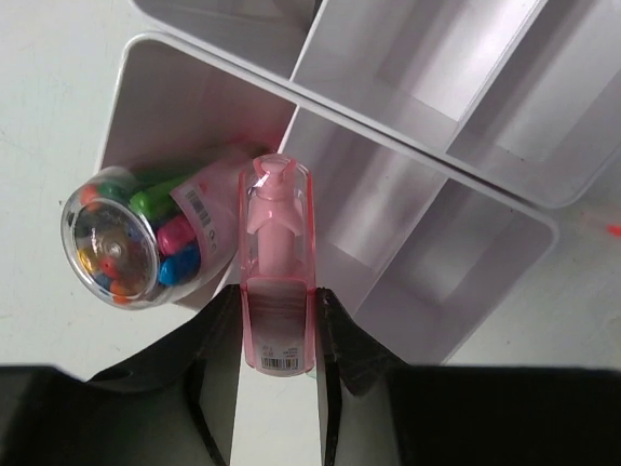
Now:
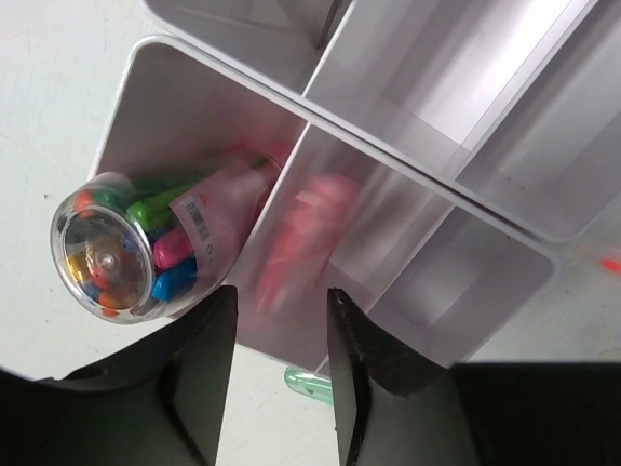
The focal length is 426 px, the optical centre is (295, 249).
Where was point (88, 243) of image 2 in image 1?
[95, 235]
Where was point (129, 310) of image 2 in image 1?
[138, 296]
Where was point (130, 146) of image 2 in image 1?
[130, 142]
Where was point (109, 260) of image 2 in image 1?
[117, 249]
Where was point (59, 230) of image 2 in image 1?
[69, 224]
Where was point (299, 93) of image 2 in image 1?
[287, 78]
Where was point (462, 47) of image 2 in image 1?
[453, 23]
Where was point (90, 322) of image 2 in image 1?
[110, 322]
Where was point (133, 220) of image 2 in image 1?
[136, 209]
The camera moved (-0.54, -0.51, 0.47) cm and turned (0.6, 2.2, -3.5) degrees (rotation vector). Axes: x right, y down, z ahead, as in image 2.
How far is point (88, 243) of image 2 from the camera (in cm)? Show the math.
In image 1: (95, 235)
Lens distortion: small
With the camera's turn undone = (95, 235) rotated by (-0.6, -2.2, 3.5) degrees = (76, 226)
Disparity in y = 226 - 243 = -17 px
Pixels from centre = 226 - 249 = -23 px
Depth = (focal length * move down - pixels from centre * move ahead) / disparity = (426 * (-0.51) - (-23) * 0.47) / (-17) = (-217.26 - (-10.81)) / (-17) = -206.45 / (-17) = 12.1 cm
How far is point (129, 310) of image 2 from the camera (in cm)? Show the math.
In image 1: (138, 296)
Lens distortion: small
With the camera's turn undone = (138, 296) rotated by (-0.6, -2.2, 3.5) degrees = (116, 291)
Disparity in y = 291 - 310 = -19 px
Pixels from centre = 291 - 249 = 42 px
Depth = (focal length * move down - pixels from centre * move ahead) / disparity = (426 * (-0.51) - 42 * 0.47) / (-19) = (-217.26 - 19.74) / (-19) = -237 / (-19) = 12.5 cm
